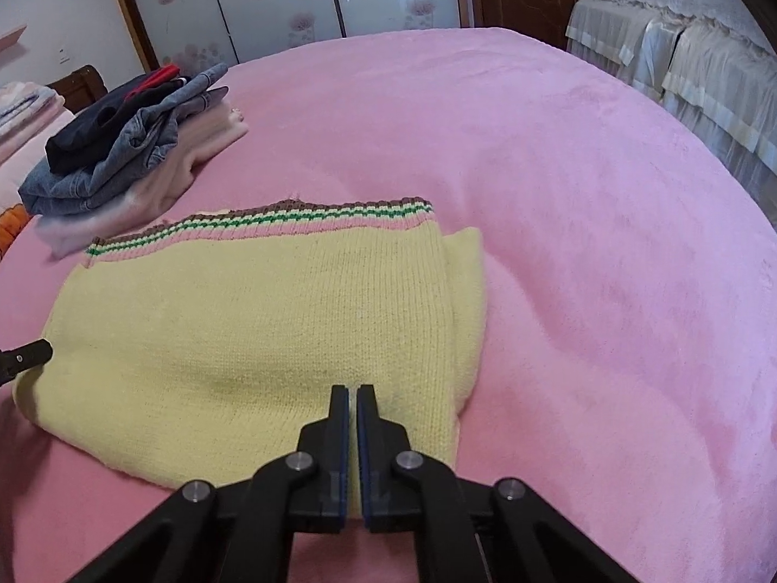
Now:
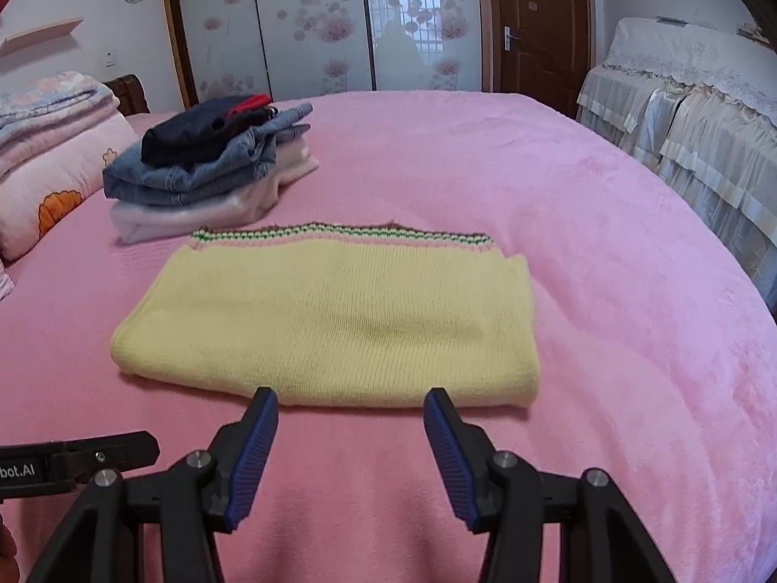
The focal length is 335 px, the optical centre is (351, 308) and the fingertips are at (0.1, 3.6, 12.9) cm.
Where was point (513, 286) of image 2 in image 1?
[446, 286]
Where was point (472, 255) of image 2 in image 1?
[389, 238]
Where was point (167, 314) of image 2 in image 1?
[55, 354]
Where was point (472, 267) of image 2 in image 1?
[386, 258]
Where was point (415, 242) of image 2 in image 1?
[308, 226]
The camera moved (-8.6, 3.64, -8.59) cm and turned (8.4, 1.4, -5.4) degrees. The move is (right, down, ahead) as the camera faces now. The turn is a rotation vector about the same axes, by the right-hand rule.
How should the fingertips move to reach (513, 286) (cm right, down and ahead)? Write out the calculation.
Match in image 1: (446, 286)
Lens distortion: too large to triangulate
Depth by eye ~ 24.6 cm
Right of the camera ~ 12.9 cm
Down from the camera ~ -1.7 cm
From the fingertips = (right, down, depth) - fingertips = (12.9, -1.7, 24.6) - (0.1, 3.6, 12.9) = (12.8, -5.3, 11.7) cm
Between the fingers? no
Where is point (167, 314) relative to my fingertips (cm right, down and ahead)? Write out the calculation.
Match in image 1: (55, 354)
Lens distortion: too large to triangulate
Depth by eye ~ 25.9 cm
Right of the camera ~ -16.0 cm
Down from the camera ~ 0.6 cm
From the fingertips = (right, down, depth) - fingertips = (-16.0, 0.6, 25.9) - (0.1, 3.6, 12.9) = (-16.1, -3.0, 13.0) cm
Between the fingers? no
